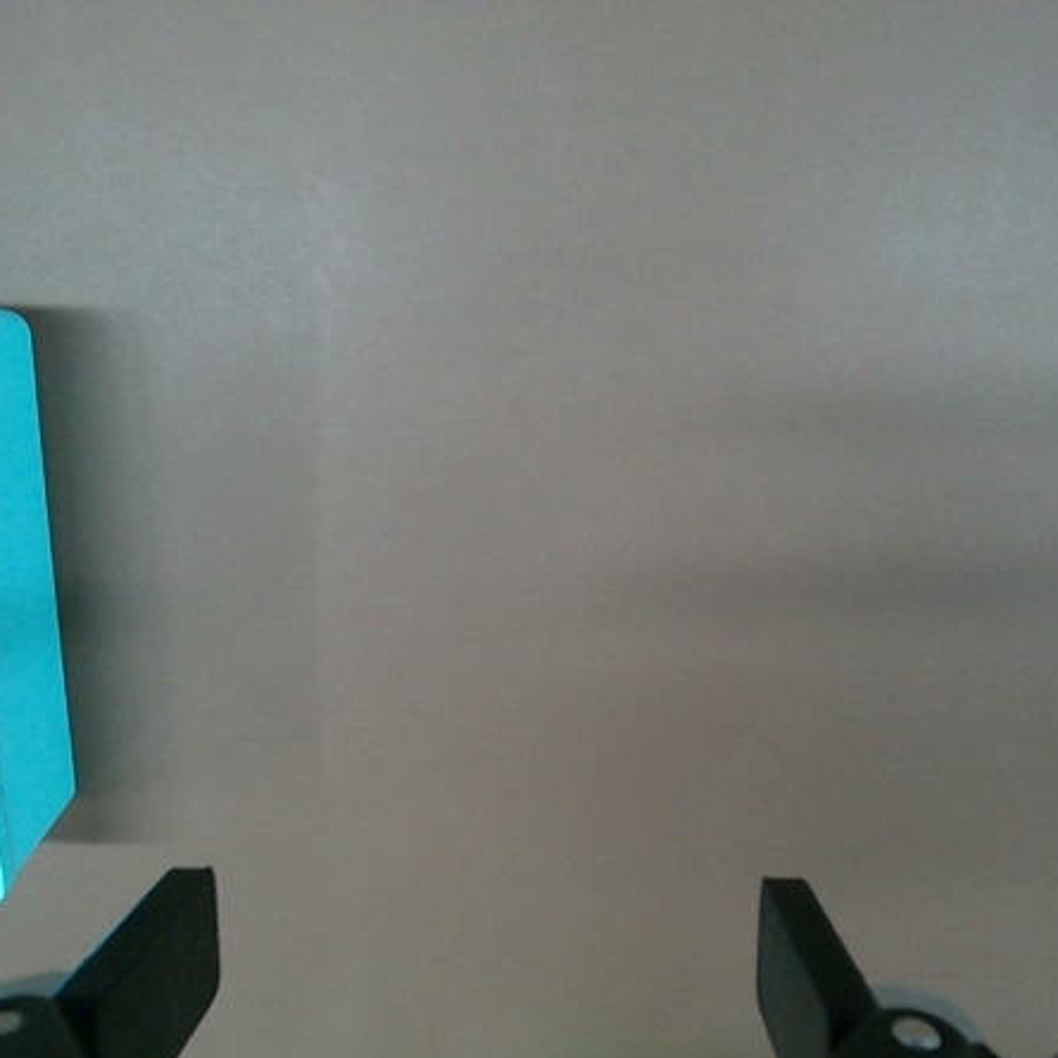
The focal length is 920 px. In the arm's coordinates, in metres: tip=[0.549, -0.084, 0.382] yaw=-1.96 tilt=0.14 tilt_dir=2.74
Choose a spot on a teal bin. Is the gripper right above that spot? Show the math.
Teal bin: at (5, 593)
Spot straight below the gripper: (529, 536)
Offset right in the picture ≈ -0.279 m
Offset up in the picture ≈ -0.014 m
Picture right, in the arm's axes = (cos(yaw), sin(yaw)) = (cos(-1.96), sin(-1.96)) = (-0.379, -0.925)
Picture up, in the arm's axes = (-sin(yaw), cos(yaw)) = (0.925, -0.379)
Move = offset right × picture right + offset up × picture up = -0.279 × (-0.379, -0.925) + (-0.014) × (0.925, -0.379) = (0.093, 0.263) m
New position = tip + move = (0.549, -0.084) + (0.093, 0.263) = (0.642, 0.179) m
Length of the move = √(0.093² + 0.263²) = 0.279 m
Lined up (within 0.02 m)? 0.279 ≥ 0.02, so no
